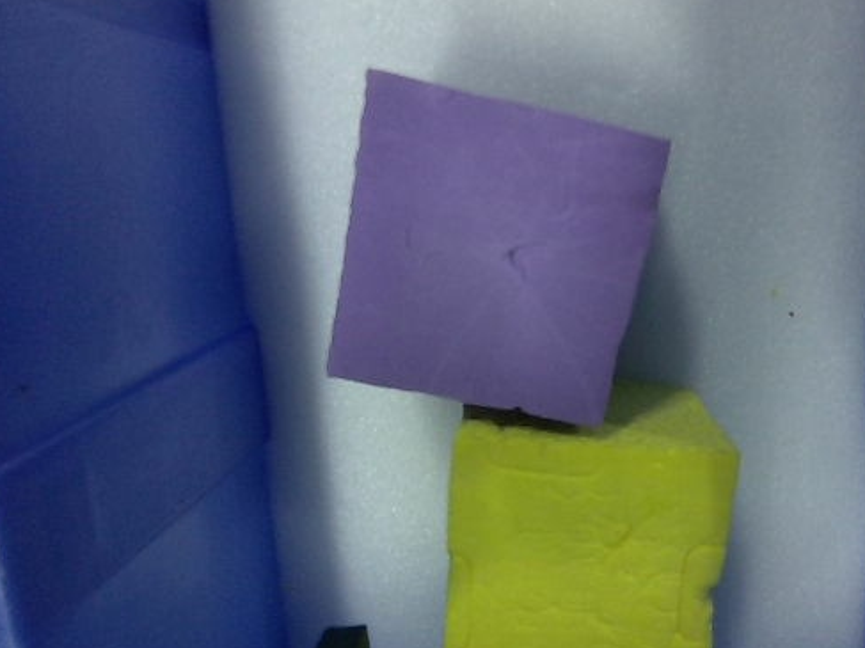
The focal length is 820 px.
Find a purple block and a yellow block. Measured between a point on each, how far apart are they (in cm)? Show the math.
Purple block: at (503, 267), depth ≈ 16.0 cm
Yellow block: at (583, 568), depth ≈ 17.4 cm
Offset across the image ≈ 6.5 cm
Depth offset = 17.4 − 16.0 = 1.4 cm
Straight-line distance = √(offset across the image² + depth offset²) = √(6.5² + 1.4²) = 6.6 cm
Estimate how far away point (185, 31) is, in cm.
19.8
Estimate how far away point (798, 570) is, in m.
0.240
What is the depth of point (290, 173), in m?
0.217
